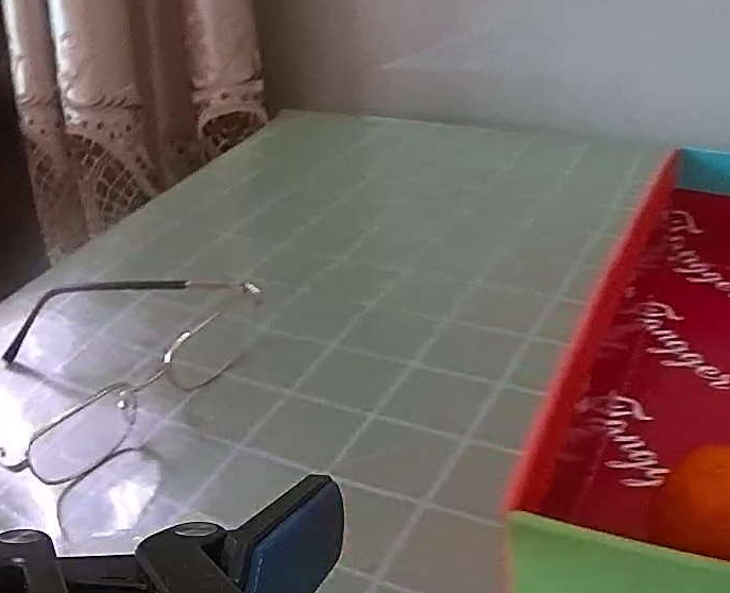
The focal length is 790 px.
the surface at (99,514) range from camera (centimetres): 25.7
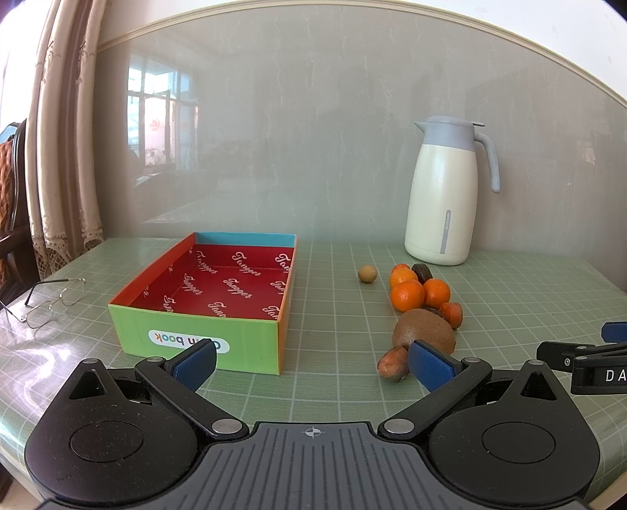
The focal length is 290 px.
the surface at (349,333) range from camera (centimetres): 30.9
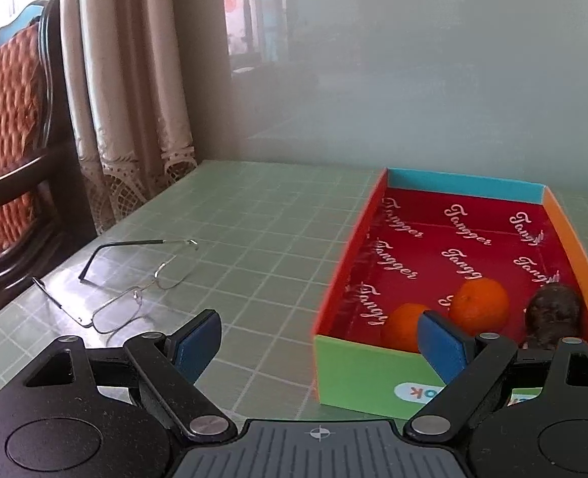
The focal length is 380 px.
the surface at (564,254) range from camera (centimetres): 24.1
